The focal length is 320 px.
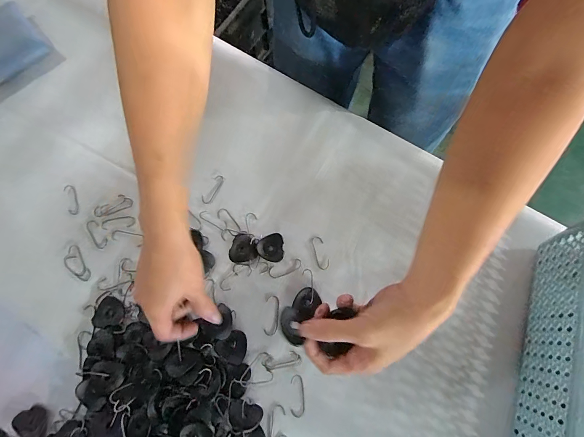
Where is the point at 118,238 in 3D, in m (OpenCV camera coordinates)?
(-0.221, 0.025, 0.408)

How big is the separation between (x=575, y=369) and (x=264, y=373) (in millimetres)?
290

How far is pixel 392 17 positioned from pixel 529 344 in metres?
0.395

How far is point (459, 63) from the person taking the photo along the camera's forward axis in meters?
0.405

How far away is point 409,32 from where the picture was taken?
376 millimetres

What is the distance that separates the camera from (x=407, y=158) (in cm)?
44.5

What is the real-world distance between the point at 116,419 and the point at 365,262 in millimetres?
326

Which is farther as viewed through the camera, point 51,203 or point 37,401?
point 51,203

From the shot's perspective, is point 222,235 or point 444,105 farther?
point 444,105

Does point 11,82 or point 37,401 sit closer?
point 37,401

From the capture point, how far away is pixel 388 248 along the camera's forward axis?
0.398 metres

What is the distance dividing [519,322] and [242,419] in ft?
1.107

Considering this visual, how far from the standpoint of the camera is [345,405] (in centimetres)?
36.2

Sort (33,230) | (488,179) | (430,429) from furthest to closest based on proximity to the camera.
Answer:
1. (33,230)
2. (430,429)
3. (488,179)

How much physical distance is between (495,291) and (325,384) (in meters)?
0.235

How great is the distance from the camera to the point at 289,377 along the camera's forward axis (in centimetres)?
36.3

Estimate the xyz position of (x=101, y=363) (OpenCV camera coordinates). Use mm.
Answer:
(-214, 163, 361)

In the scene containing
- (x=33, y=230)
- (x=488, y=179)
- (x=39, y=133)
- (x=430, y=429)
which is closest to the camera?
(x=488, y=179)

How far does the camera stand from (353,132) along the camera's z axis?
454mm

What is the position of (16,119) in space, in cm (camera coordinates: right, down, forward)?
(-39.8, -14.2, 46.2)

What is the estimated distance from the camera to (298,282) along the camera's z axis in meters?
0.390

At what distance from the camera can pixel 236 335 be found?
1.224 feet

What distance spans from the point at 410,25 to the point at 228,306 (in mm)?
390
